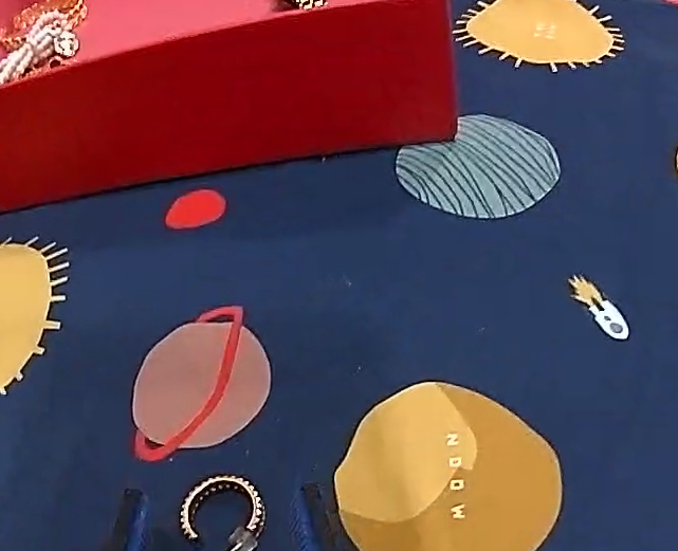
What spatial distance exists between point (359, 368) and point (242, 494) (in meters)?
0.040

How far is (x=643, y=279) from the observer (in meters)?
0.157

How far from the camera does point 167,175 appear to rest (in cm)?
20.9

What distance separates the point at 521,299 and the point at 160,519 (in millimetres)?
100

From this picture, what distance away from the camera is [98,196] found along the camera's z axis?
21.4 cm

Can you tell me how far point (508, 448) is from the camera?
0.132m

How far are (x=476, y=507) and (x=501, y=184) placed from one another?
0.322 feet

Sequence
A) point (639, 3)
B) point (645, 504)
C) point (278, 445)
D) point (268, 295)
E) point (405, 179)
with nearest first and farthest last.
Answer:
point (645, 504)
point (278, 445)
point (268, 295)
point (405, 179)
point (639, 3)

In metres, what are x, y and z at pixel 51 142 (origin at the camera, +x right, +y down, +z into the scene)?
(-0.091, -0.045, 0.195)

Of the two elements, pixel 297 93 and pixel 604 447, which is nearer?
pixel 604 447

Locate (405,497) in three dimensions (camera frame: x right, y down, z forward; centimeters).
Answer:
(1.4, 4.4, 12.7)

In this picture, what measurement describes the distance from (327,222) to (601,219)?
7.8cm

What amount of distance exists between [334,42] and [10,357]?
0.127m

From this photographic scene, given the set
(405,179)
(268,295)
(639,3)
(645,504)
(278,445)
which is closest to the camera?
(645,504)

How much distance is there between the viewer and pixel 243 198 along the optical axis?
20.0 cm

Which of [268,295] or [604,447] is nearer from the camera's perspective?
[604,447]

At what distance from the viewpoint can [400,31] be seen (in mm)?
171

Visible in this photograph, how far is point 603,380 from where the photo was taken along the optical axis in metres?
0.140

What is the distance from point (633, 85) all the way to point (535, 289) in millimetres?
110

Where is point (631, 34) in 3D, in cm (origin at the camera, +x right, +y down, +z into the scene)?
(12.5, -10.1, 24.2)

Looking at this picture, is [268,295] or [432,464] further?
[268,295]

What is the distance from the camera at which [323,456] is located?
137 millimetres

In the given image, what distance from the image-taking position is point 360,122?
0.195 metres
